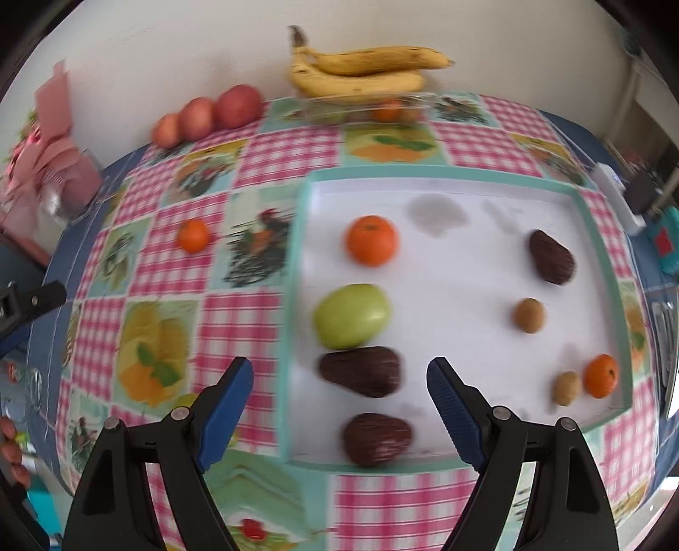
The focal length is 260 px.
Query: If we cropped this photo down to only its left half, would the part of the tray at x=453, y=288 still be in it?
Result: no
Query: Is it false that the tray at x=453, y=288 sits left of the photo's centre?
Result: yes
